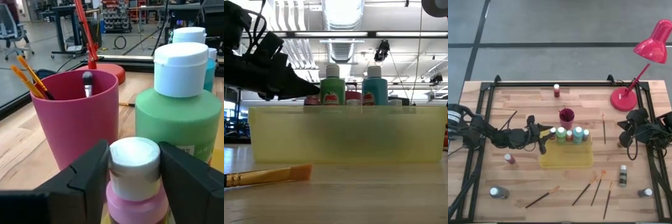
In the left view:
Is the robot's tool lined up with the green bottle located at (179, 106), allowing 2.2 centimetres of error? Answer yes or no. No
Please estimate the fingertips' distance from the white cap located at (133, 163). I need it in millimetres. 17 millimetres
